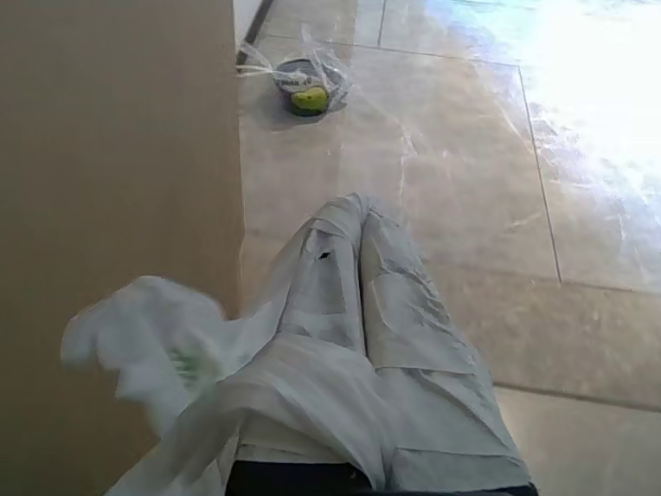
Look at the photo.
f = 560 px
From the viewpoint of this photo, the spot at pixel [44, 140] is 26.2 centimeters away.
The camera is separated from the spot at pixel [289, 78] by 129.7 centimeters.
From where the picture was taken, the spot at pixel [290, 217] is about 114.0 centimeters away.
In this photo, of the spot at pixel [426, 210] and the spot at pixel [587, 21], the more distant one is the spot at pixel [587, 21].
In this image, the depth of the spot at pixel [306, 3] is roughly 182.4 centimeters.
